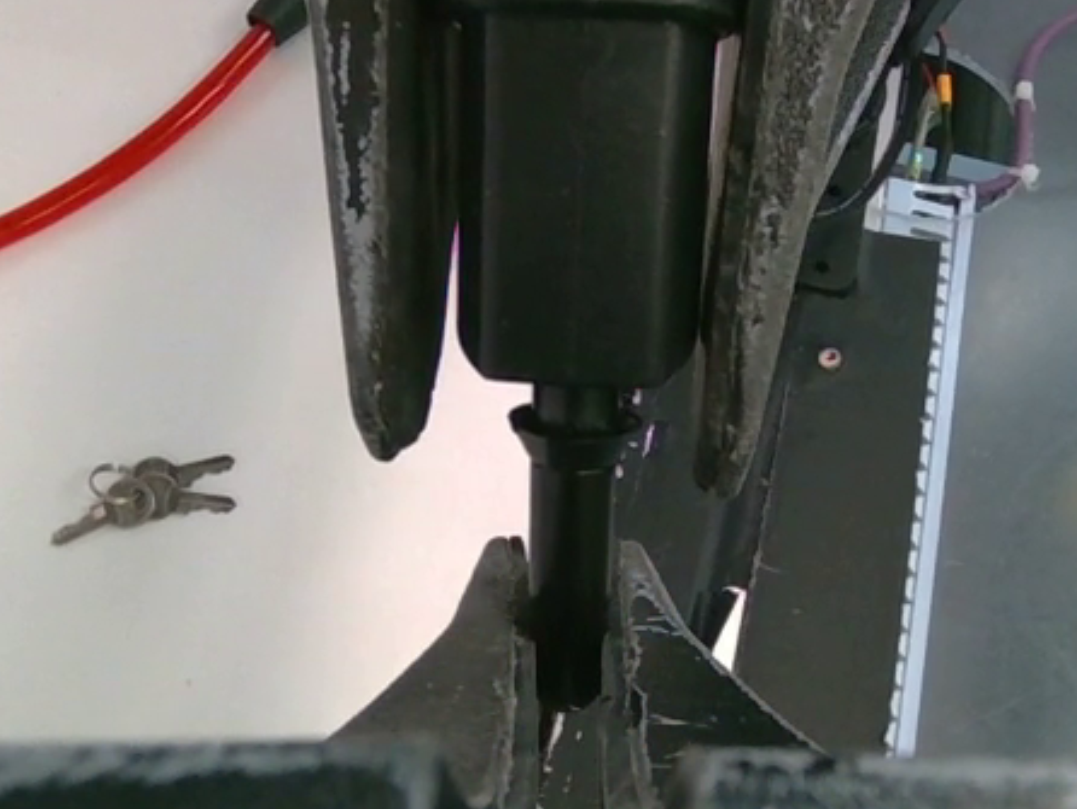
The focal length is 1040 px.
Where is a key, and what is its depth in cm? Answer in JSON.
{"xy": [126, 508], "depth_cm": 39.4}
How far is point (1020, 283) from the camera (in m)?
0.452
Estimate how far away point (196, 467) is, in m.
0.403
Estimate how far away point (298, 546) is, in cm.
39.5
